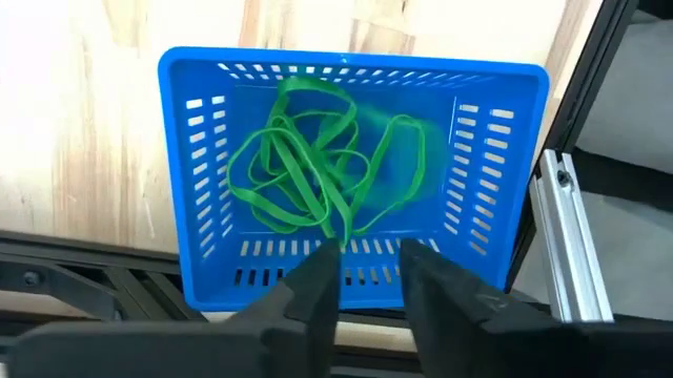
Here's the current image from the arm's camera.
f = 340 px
Input: In the picture, is moving to the aluminium bar at pixel (x=562, y=231) from the centre a move away from or towards the left edge?
Output: away from
Input: For a narrow frame that holds only half the photo, right or left, which half should go in so the aluminium bar at pixel (x=562, y=231) is included?
Output: right
